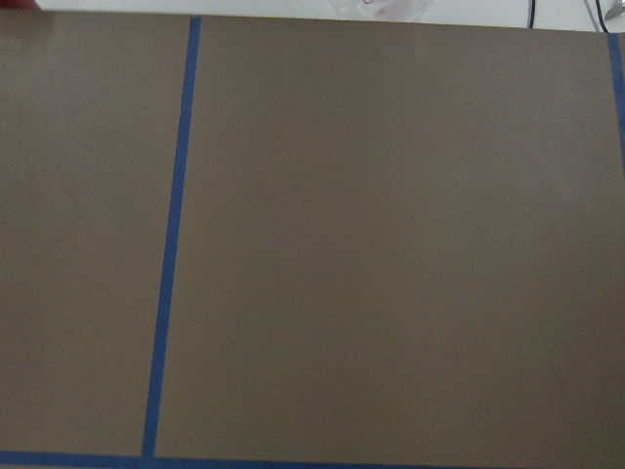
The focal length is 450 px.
Q1. At what distance from the camera does point (424,49) appear? (in cm) A rough figure will do.
A1. 43 centimetres.

Q2. I'd like the distance from the camera to point (291,83). (in cm) A rough figure will do.
A2. 41 centimetres.

Q3. Can you tell how far point (544,87) is from the camera? (in cm) A rough figure will do.
A3. 43 centimetres.

Q4. Along the viewing direction, how far away is point (536,87)? (in cm) A rough figure will do.
A4. 43 centimetres.

Q5. Say the depth of point (210,125). (in cm) A rough figure will do.
A5. 40 centimetres.

Q6. For this image, determine the depth of point (332,237). (in cm) A rough figure will do.
A6. 39 centimetres.

Q7. What depth would a depth sensor at the camera report for point (603,280)? (in cm) A rough figure will do.
A7. 40 centimetres.

Q8. How much is the distance from point (544,87) to point (603,280)? (in cm) A rough figure will do.
A8. 19 centimetres.

